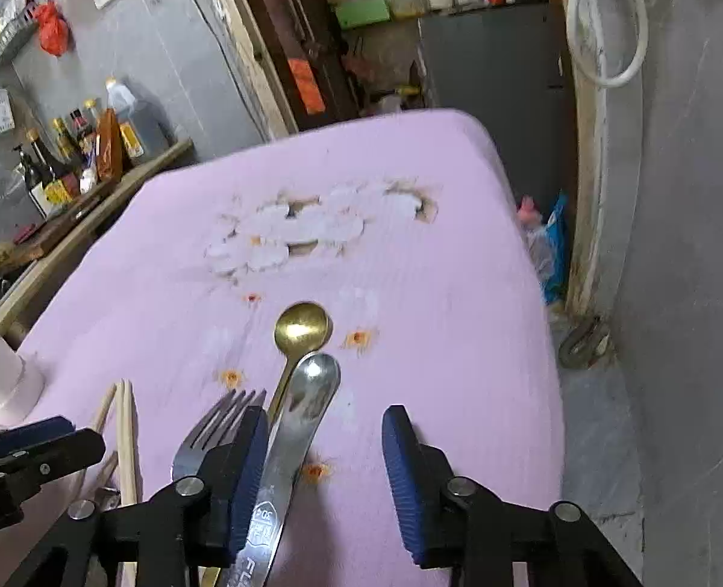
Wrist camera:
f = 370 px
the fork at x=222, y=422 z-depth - 5.9 inches
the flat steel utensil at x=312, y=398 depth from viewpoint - 5.8 inches
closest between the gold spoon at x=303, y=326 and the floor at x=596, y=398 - the gold spoon
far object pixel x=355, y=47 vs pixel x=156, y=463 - pixel x=355, y=47
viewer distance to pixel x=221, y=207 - 14.0 inches
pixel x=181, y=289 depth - 9.8 inches
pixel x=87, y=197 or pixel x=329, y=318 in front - pixel x=329, y=318
